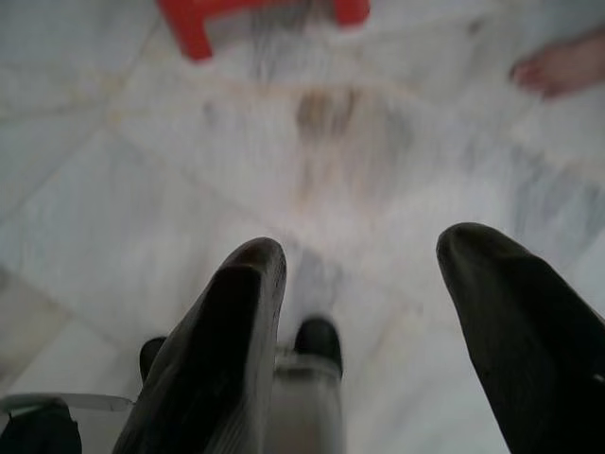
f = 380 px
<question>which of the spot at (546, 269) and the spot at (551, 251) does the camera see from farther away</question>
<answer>The spot at (551, 251)</answer>
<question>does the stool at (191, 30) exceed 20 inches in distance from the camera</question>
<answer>Yes</answer>
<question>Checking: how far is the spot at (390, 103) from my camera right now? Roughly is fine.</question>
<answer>26 inches</answer>
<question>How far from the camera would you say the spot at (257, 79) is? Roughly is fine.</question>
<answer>27 inches</answer>
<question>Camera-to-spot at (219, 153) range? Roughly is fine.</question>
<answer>27 inches</answer>
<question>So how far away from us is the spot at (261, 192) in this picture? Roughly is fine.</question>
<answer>26 inches</answer>
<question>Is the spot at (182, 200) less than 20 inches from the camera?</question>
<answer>No</answer>
